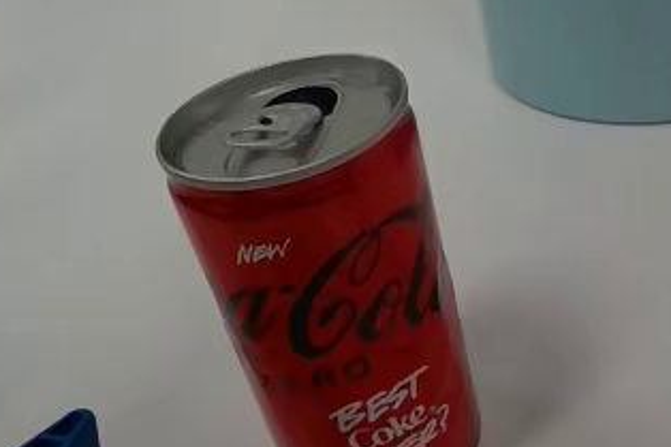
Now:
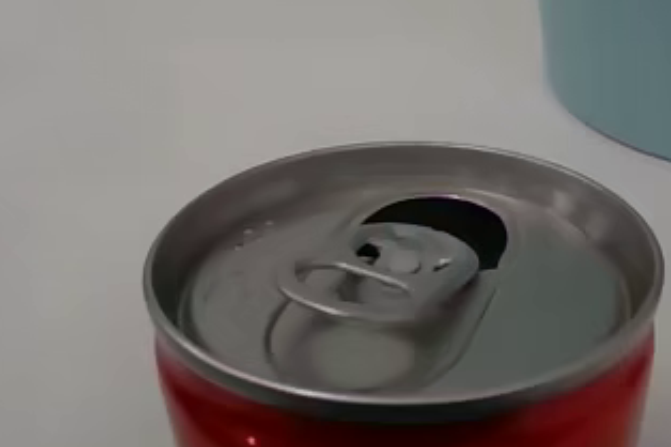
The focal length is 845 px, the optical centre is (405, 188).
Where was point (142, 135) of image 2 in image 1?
hidden
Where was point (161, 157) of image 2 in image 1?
hidden
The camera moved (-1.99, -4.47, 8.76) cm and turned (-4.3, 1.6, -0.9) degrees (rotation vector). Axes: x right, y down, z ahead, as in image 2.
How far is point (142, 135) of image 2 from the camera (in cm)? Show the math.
Match in image 1: hidden, so can't triangulate
Depth ≈ 32.5 cm
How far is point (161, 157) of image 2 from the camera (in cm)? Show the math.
Match in image 1: hidden, so can't triangulate
Depth ≈ 30.9 cm
